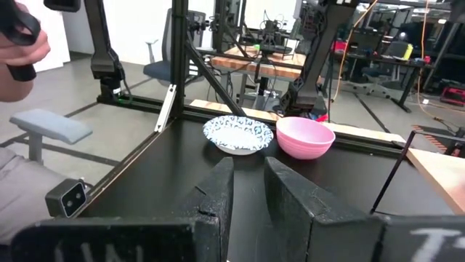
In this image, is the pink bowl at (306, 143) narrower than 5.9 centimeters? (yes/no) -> no
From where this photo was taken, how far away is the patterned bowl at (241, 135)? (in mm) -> Close to 671 millimeters.
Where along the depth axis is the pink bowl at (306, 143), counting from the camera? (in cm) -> Roughly 55.5 centimeters.
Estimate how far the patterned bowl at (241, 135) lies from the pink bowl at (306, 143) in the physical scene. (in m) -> I'd say 0.188 meters.
